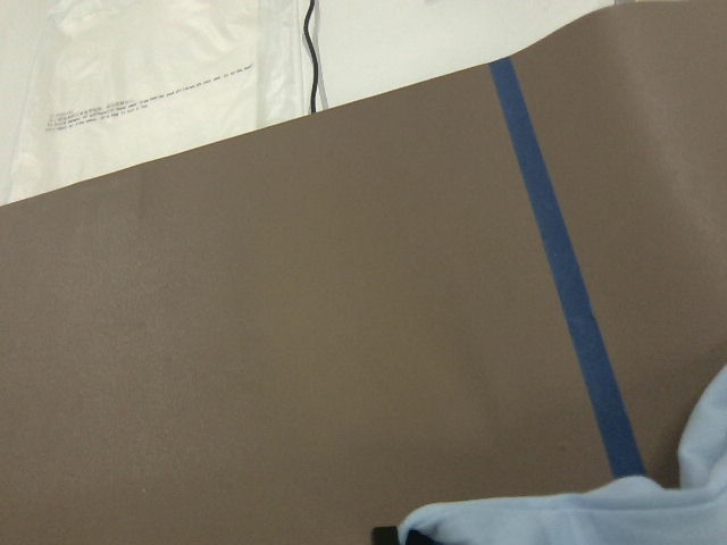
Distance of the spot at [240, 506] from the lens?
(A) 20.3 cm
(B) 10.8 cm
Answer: A
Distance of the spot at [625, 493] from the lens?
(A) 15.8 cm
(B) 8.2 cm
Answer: A
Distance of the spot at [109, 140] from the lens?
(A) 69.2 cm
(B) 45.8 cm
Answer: B
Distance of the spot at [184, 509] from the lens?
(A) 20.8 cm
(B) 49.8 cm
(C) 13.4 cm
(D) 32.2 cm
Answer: A
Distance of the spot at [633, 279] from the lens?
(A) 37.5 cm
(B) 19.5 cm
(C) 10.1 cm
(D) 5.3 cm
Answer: B
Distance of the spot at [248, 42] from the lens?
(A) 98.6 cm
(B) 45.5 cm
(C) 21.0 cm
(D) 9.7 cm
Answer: B
